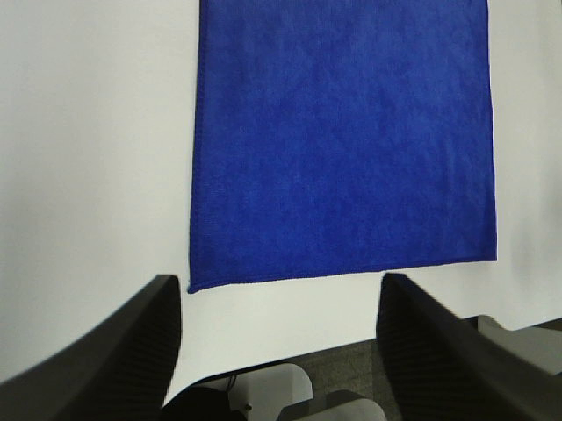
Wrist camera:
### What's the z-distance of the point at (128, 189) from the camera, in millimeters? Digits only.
253

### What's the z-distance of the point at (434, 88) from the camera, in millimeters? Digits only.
413

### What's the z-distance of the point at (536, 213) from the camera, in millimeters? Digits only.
501

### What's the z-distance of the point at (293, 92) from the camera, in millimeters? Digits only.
322

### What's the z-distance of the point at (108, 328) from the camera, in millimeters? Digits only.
87

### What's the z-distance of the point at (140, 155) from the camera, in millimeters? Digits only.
258

